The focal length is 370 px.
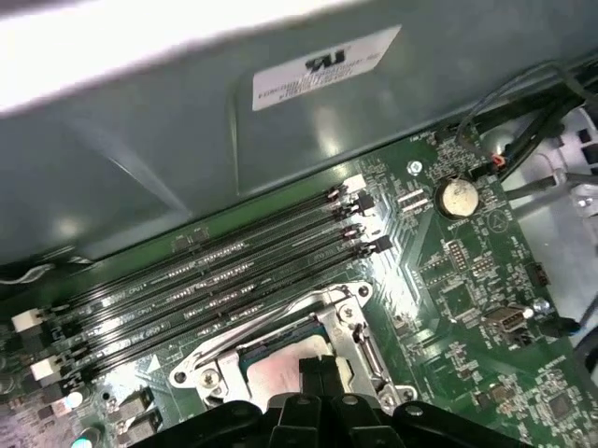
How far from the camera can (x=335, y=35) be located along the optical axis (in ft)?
0.207

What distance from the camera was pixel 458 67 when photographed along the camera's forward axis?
4.43 inches

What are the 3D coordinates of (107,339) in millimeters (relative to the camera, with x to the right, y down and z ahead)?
(-84, 49, 162)

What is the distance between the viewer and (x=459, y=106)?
17.5cm

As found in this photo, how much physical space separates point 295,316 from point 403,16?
137 millimetres

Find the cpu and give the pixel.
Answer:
(276, 369)

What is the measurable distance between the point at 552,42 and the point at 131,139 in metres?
0.148

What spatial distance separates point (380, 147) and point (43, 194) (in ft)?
0.496

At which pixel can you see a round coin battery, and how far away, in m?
(457, 197), 0.190 m

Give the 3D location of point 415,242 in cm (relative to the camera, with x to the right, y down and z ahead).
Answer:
(6.1, 0.7, 19.0)

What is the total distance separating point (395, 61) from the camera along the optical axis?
0.086 m

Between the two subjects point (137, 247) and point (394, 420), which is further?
point (137, 247)

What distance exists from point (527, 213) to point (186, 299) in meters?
0.199

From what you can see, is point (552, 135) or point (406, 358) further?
point (552, 135)

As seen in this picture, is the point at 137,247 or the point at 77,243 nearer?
the point at 77,243

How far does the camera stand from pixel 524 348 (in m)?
0.194

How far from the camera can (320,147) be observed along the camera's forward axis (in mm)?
141

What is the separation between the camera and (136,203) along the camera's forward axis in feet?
0.384

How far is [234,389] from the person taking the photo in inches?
6.48
